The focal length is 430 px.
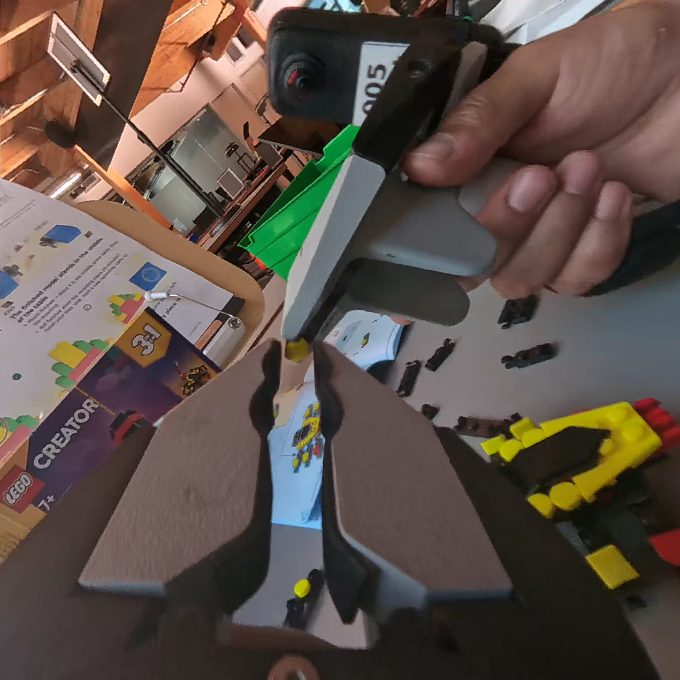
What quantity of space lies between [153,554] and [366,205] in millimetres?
118

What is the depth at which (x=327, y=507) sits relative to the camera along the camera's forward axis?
0.242ft

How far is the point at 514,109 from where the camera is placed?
170mm

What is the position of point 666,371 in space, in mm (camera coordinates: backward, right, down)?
(-169, 118, 13)

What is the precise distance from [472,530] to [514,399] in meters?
0.147

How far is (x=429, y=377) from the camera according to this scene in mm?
263

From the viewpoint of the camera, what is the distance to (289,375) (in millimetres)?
416

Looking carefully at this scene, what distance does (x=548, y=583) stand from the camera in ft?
0.210

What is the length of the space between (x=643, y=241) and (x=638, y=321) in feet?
0.118

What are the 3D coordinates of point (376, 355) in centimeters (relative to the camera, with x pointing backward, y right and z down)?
(-31.6, 2.5, 1.4)

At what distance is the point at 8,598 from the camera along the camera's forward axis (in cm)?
5.4

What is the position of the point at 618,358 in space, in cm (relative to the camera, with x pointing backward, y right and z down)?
(-18.8, 11.2, 1.0)

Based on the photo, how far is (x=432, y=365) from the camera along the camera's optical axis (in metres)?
0.263

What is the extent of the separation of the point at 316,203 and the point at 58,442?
34.5 centimetres

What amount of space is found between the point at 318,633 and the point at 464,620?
0.153 meters

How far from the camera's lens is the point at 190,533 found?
0.067m

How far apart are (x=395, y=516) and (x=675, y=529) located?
0.297 feet

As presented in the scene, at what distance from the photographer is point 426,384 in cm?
26.1
